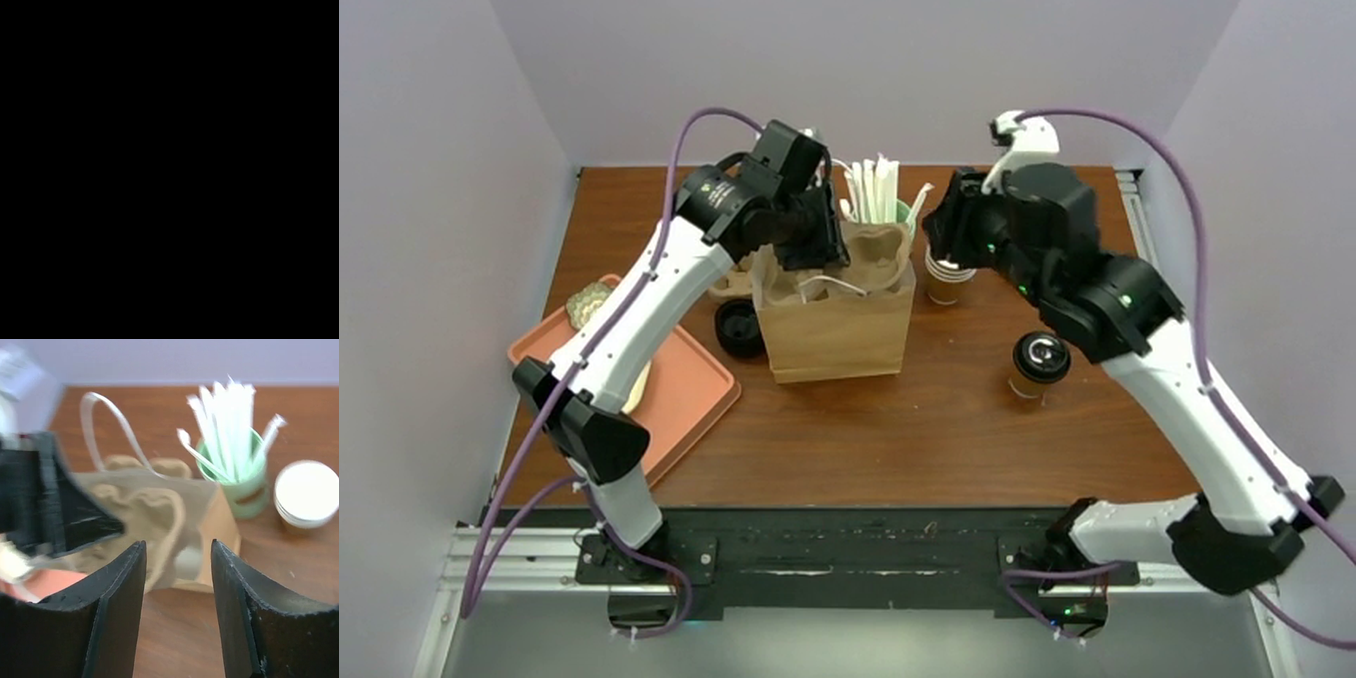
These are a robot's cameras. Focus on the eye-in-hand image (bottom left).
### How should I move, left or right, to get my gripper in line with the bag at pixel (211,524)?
Confirmed: right.

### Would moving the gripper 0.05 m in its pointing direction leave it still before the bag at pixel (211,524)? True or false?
True

